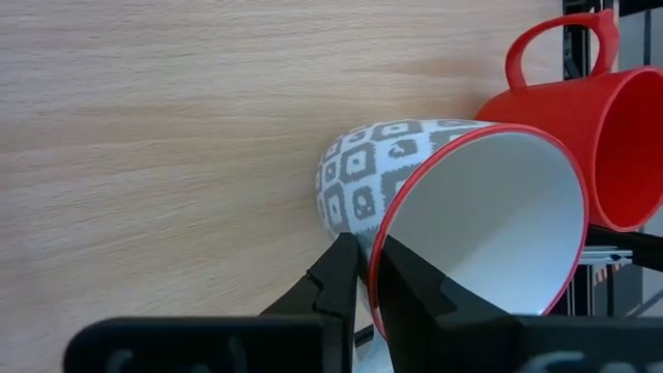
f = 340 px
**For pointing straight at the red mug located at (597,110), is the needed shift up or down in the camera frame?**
up

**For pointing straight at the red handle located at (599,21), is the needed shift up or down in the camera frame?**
up

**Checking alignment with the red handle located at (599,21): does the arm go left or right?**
right

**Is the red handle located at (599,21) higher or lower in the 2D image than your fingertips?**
higher

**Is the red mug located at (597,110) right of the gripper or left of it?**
right

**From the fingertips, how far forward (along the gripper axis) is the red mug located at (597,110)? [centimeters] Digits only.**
7.5

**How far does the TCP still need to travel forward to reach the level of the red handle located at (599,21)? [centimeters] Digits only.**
10.7

